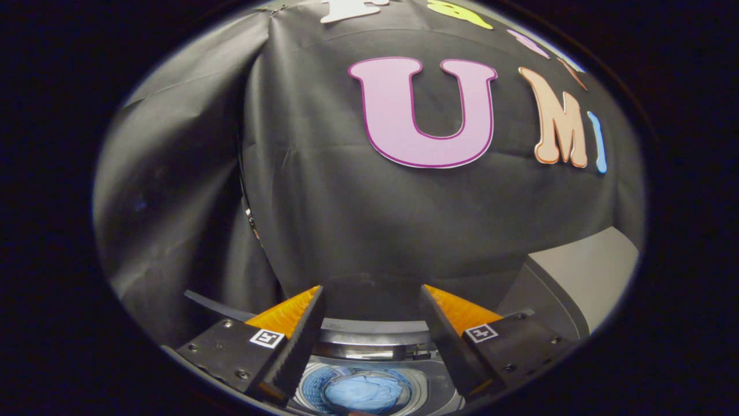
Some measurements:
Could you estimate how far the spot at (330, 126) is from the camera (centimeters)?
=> 27.0 cm.
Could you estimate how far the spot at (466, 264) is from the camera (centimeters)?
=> 34.2 cm.
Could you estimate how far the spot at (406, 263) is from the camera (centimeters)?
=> 35.0 cm.
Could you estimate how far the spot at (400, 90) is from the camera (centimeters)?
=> 23.1 cm.
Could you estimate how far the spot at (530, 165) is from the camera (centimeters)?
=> 24.9 cm.
